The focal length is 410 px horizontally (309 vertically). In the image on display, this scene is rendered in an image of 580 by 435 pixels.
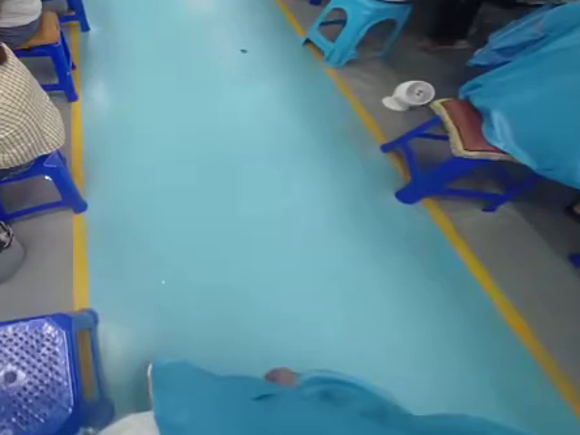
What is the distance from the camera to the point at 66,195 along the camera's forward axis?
127.7 centimetres

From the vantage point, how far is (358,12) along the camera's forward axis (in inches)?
78.78

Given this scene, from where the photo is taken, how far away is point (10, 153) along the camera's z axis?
814 mm

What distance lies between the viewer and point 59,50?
1322 millimetres

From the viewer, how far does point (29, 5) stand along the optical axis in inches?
40.69

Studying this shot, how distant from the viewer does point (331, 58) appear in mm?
2158

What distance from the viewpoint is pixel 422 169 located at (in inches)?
76.16
